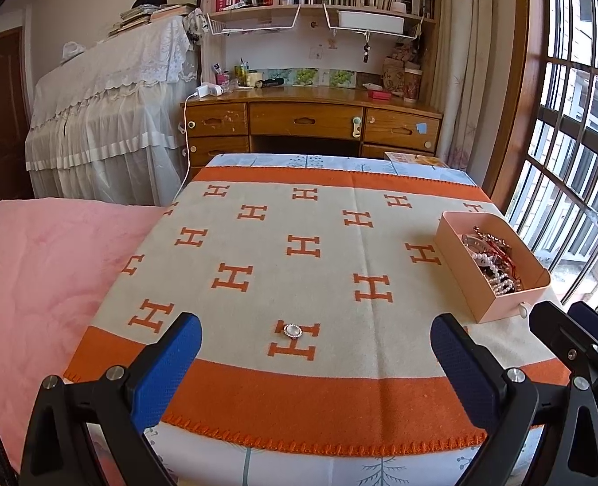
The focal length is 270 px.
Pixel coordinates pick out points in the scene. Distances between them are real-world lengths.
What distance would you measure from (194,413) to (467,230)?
46.1 cm

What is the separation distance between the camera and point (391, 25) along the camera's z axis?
35.91 inches

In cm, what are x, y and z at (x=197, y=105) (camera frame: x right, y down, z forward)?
(-46.8, -62.2, 107.0)

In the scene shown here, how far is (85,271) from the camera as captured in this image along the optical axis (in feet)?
1.691

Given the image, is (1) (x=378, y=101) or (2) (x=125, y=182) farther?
(2) (x=125, y=182)

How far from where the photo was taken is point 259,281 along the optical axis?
0.333 metres

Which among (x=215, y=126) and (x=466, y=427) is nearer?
(x=466, y=427)

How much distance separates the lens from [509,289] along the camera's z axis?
279 mm

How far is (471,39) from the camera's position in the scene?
68.7 centimetres

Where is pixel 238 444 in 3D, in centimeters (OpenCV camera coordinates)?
(-5.3, 17.0, 18.1)

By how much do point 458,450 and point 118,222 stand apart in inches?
34.40

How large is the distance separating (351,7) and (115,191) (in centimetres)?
157.1

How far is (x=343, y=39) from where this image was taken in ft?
4.028

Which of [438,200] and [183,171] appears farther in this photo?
[183,171]

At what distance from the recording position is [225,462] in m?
0.167

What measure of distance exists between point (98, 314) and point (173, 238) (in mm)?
171

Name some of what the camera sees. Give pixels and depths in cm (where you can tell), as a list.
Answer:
- pink tray [463, 266]: 30.3 cm
- pink quilt [40, 275]
- small oval silver ring [293, 330]
- wooden desk [310, 119]: 107.0 cm

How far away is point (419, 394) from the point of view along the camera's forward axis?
8.34 inches
